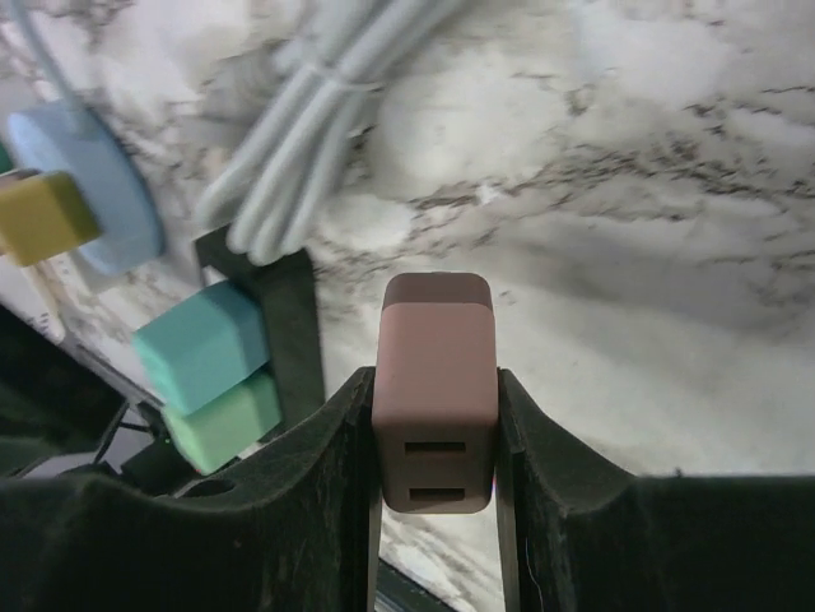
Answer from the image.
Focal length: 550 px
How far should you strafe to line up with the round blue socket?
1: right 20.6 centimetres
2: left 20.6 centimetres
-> 2
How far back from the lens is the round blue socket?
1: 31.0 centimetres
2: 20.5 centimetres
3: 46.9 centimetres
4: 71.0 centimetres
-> 1
